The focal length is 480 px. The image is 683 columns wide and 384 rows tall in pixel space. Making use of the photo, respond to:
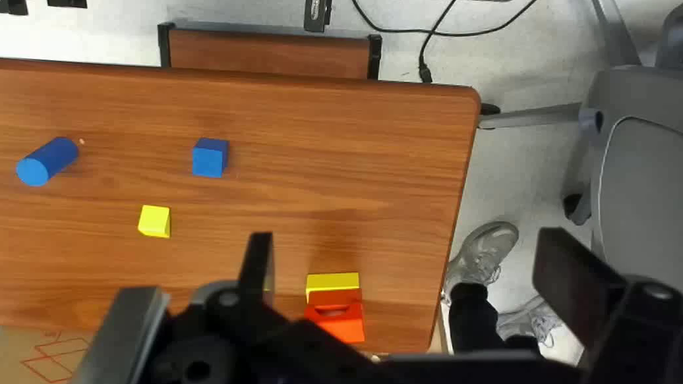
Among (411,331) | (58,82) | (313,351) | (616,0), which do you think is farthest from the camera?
(616,0)

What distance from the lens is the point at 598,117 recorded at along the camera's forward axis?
2.589 ft

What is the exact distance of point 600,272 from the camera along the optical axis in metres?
0.128

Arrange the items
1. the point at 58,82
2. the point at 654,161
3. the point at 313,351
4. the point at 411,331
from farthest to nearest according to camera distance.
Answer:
the point at 654,161
the point at 411,331
the point at 58,82
the point at 313,351

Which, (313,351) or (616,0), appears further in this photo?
(616,0)

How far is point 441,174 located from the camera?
518 millimetres

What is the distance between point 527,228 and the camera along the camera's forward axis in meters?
1.426

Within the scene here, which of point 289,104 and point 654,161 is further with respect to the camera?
point 654,161

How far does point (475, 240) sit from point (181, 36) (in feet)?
3.108

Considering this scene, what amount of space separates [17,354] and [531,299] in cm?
137.3

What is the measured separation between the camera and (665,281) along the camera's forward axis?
71.4 centimetres

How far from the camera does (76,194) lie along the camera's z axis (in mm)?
536

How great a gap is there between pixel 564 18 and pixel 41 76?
1.114 meters

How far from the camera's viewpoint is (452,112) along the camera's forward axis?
0.486 m

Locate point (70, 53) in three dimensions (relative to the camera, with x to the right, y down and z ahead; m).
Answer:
(-0.678, -0.349, 1.193)

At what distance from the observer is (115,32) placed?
1.169 metres

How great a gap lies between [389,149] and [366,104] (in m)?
0.055

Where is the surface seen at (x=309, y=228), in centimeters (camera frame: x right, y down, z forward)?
(-3.7, 4.1, 55.1)

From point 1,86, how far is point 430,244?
0.482m

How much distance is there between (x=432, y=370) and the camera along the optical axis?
0.299 feet

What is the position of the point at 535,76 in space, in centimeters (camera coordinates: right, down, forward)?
(48.5, -28.9, 123.0)

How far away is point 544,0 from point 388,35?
1.201 feet

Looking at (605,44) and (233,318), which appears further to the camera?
(605,44)
